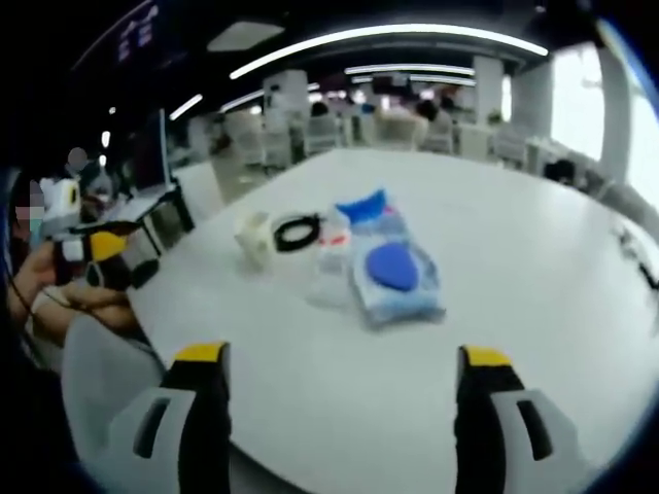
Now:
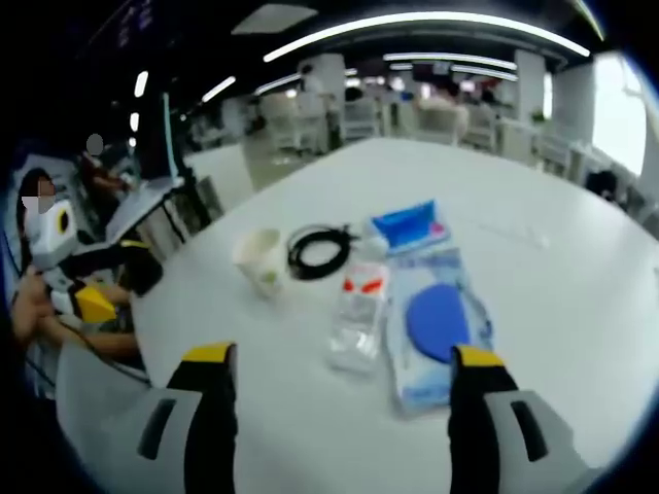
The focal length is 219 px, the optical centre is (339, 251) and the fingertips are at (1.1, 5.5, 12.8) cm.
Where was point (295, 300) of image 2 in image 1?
[278, 266]
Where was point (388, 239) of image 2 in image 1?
[349, 219]
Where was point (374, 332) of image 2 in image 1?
[343, 282]
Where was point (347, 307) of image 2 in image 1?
[320, 267]
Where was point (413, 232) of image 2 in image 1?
[369, 213]
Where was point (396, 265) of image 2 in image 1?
[357, 235]
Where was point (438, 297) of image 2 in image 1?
[390, 252]
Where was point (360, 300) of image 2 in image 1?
[330, 261]
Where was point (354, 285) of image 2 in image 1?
[325, 252]
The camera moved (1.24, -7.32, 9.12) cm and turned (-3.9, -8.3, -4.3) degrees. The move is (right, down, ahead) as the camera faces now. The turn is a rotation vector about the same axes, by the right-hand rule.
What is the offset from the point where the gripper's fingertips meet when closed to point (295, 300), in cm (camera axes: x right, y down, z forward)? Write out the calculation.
In image 1: (278, 266)
Lens distortion: small
With the camera's turn undone = (278, 266) rotated by (3.9, 8.3, 4.3) degrees = (311, 248)
Disparity in y = 248 - 300 = -52 px
Pixels from centre = 248 - 251 = -3 px
Depth = (focal length * move down - pixels from centre * move ahead) / disparity = (219 * (-7.32) - (-3) * 9.12) / (-52) = (-1603.08 - (-27.36)) / (-52) = -1575.72 / (-52) = 30.3 cm
Right of the camera ~ -6.4 cm
Down from the camera ~ 6.9 cm
From the fingertips = (right, down, depth) - fingertips = (-6.4, 6.9, 30.3) - (1.1, 5.5, 12.8) = (-7.5, 1.4, 17.5) cm
Between the fingers? no
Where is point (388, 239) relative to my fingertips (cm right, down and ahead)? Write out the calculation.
In image 1: (349, 219)
Lens distortion: small
With the camera's turn undone = (349, 219) rotated by (3.9, 8.3, 4.3) degrees = (385, 205)
Disparity in y = 205 - 239 = -34 px
Pixels from centre = 205 - 251 = -46 px
Depth = (focal length * move down - pixels from centre * move ahead) / disparity = (219 * (-7.32) - (-46) * 9.12) / (-34) = (-1603.08 - (-419.52)) / (-34) = -1183.56 / (-34) = 34.8 cm
Right of the camera = (x - centre x) * depth / focal length = (388 - 339) * 34.8 / 219 = 7.8 cm
Down from the camera = (y - centre y) * depth / focal length = (239 - 251) * 34.8 / 219 = -1.9 cm
From the fingertips = (right, down, depth) - fingertips = (7.8, -1.9, 34.8) - (1.1, 5.5, 12.8) = (6.7, -7.4, 22.0) cm
Between the fingers? no
